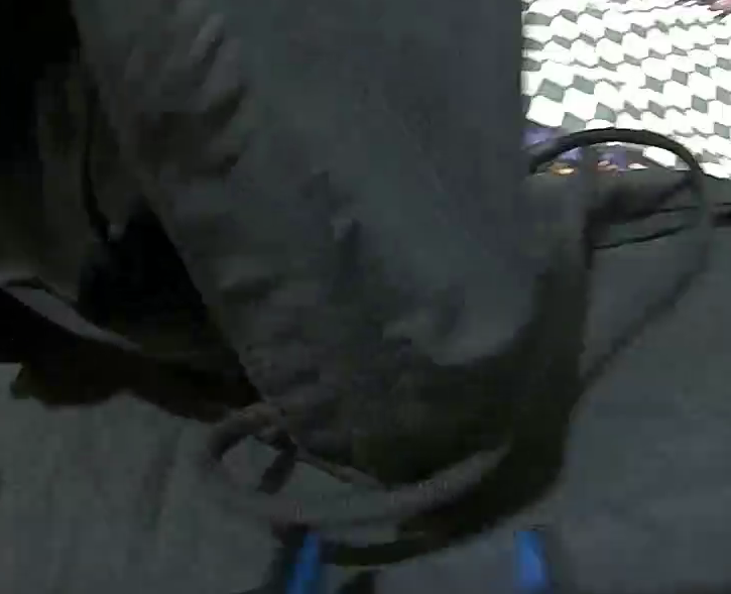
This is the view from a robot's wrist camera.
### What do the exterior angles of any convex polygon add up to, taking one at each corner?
They always add up to 360 degrees.

### what is distance of the surface at (631, 5) to the camera
(Unit: cm)
35.6 centimeters

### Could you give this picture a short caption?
Dark fabric with looping cords, seen by a gripper

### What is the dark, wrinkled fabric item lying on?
A plain grey cloth-like surface

### Please estimate how far the point at (695, 179) lies from the surface at (620, 96). (Unit: cm)
9.0 centimeters

### Answer this for the image: the point at (695, 179) closer to the camera than the point at (686, 26)? Reply YES or NO.
YES

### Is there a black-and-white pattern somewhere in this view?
Yes, at the top right.

